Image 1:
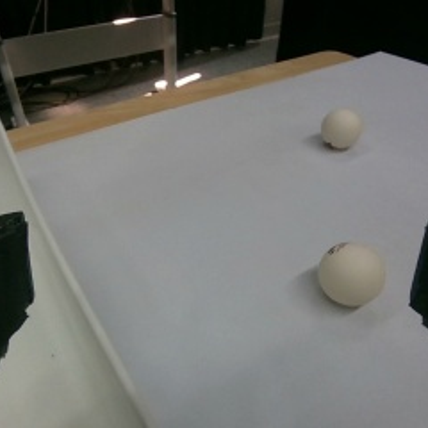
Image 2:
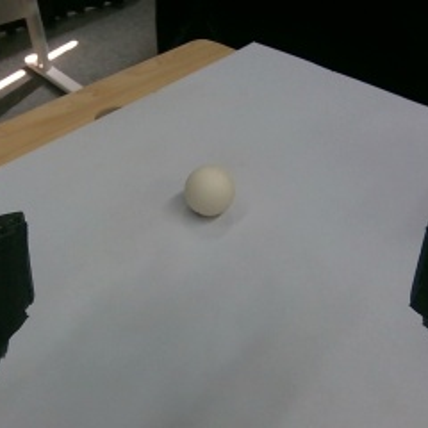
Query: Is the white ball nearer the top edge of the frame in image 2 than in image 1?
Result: yes
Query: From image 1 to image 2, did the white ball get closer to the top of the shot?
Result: yes
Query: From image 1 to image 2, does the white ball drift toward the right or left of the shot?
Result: left
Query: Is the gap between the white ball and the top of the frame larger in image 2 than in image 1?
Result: no
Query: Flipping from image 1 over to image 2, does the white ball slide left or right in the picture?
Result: left
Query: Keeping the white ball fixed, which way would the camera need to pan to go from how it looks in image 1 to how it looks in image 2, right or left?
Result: right
